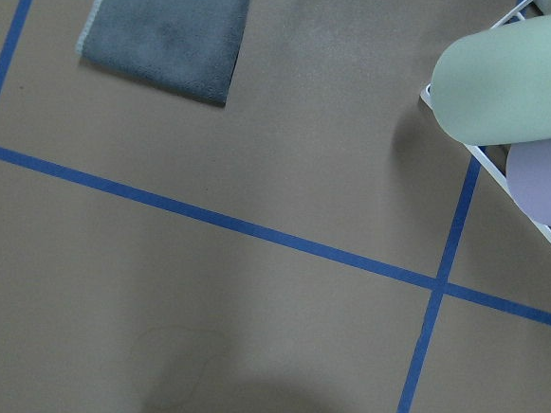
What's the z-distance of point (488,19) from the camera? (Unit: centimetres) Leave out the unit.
36.4
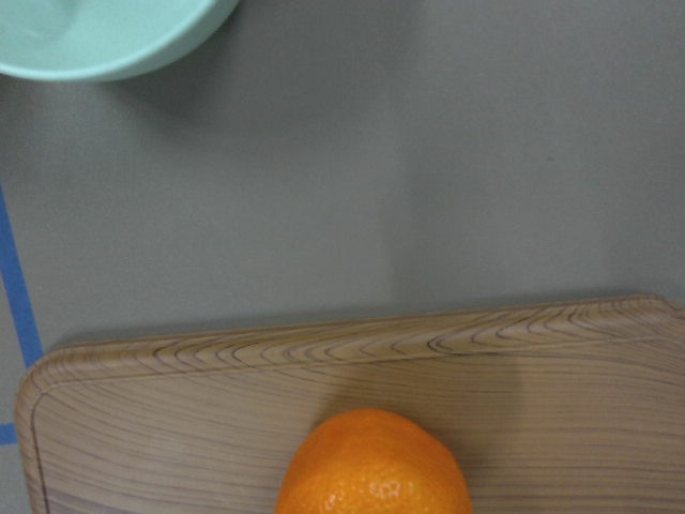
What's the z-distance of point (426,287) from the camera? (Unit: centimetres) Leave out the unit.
21.0
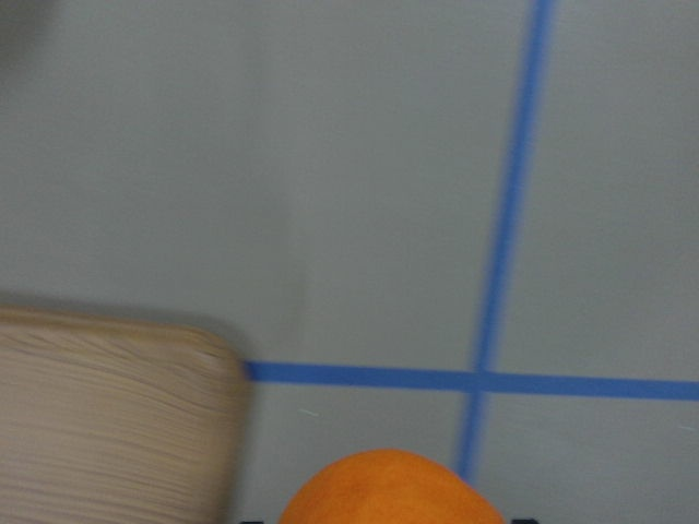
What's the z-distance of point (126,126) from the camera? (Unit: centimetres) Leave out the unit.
21.5
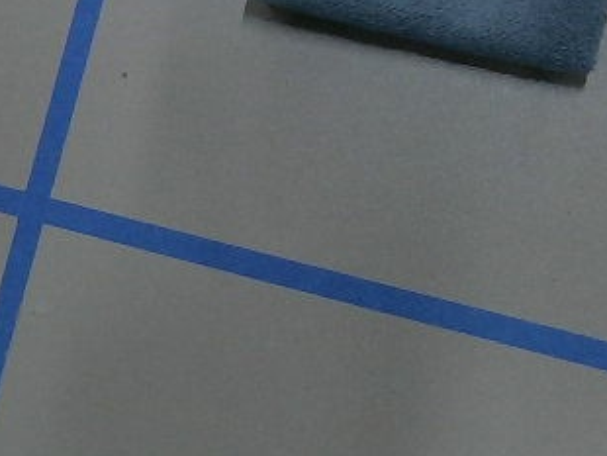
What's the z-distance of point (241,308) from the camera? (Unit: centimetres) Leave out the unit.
32.8
